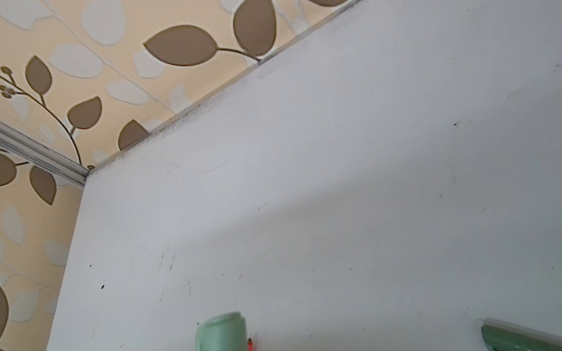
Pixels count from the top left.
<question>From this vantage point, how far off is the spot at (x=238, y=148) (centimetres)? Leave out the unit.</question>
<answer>49.2</answer>
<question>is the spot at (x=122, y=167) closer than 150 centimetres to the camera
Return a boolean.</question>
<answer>true</answer>
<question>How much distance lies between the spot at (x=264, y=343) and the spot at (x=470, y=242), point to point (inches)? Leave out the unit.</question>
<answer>7.9</answer>
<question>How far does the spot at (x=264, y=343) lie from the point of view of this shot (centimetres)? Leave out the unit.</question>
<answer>34.1</answer>
